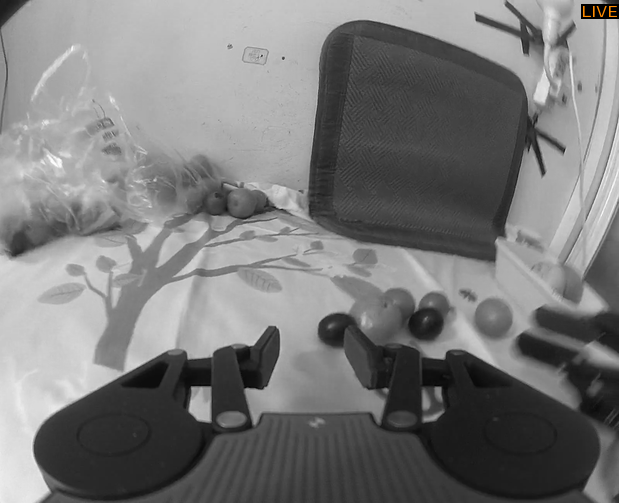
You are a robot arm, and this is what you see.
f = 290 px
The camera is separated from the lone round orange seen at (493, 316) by 229 millimetres.
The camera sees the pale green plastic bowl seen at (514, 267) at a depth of 304 millimetres.
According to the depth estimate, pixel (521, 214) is 506 millimetres from the camera.
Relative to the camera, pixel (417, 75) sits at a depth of 333 millimetres.
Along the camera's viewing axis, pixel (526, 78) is 338 millimetres out.
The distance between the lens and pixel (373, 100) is 357 millimetres.
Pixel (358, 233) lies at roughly 376 millimetres from the camera.
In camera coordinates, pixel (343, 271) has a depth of 288 millimetres.
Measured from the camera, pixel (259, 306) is 214 millimetres away.
